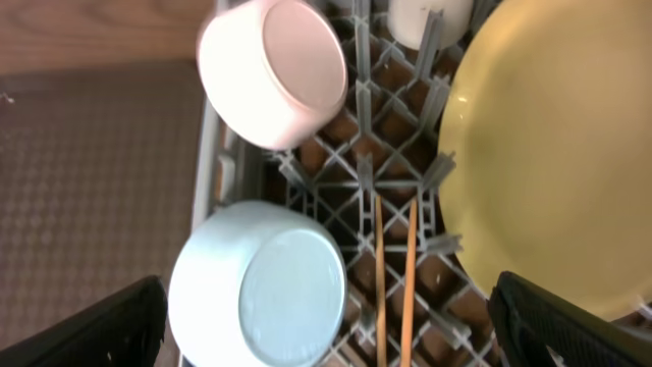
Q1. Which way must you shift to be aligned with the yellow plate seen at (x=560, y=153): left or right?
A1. Relative to the gripper, the yellow plate is on the right.

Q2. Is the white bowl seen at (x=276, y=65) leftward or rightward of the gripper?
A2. For alignment with the white bowl seen at (x=276, y=65), the direction of travel is left.

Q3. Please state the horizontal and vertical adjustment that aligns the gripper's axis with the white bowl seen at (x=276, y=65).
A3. The in-plane displacement from the gripper axis to the white bowl seen at (x=276, y=65) amounts to 31 mm left and 51 mm up.

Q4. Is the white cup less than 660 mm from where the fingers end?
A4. Yep

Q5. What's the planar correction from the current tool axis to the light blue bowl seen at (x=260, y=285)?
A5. To center the light blue bowl seen at (x=260, y=285) on the tool axis, the gripper moves 36 mm left and 59 mm down.

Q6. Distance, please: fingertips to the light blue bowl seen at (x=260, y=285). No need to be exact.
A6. The separation between the fingertips and the light blue bowl seen at (x=260, y=285) measures 100 mm.

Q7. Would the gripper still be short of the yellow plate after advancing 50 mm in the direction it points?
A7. Yep

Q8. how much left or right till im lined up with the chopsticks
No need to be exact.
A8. Seen from the wrist camera, the chopsticks are offset from the fingertips by 67 mm right.

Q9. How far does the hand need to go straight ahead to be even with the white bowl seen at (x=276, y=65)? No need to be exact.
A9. In the gripper's forward direction, the gap from the tips to the white bowl seen at (x=276, y=65) measures 157 mm.

